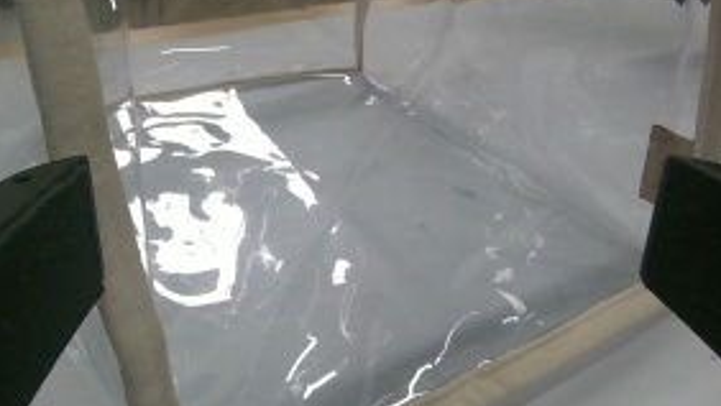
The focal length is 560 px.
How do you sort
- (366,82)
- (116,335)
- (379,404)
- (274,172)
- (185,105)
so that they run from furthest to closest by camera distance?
(366,82) > (185,105) > (274,172) > (379,404) > (116,335)

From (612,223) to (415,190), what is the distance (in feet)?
0.289

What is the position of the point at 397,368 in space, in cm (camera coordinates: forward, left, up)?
(18.0, -1.1, -5.2)

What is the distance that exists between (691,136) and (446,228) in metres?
0.097

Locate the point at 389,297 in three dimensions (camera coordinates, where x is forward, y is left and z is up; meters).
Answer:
(0.205, -0.010, -0.034)

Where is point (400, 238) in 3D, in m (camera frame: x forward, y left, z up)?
(0.235, -0.016, -0.015)

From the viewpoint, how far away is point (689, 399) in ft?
0.596

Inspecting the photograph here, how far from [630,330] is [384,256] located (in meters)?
0.088

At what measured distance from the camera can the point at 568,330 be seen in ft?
0.629

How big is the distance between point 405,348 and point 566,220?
0.112 m

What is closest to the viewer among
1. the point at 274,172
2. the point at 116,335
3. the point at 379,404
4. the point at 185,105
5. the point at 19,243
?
the point at 19,243

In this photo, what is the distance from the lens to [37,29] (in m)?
0.080

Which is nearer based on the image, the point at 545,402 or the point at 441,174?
the point at 545,402

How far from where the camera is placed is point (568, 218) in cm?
25.9

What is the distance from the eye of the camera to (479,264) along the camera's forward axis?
225 mm

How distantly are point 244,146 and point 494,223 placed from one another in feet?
0.430

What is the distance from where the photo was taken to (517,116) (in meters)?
0.337

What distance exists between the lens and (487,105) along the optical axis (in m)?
0.353

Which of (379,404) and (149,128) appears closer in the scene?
(379,404)

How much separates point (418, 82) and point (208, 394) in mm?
265

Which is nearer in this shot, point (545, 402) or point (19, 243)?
point (19, 243)

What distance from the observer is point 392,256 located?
8.82 inches

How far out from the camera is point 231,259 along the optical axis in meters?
0.215
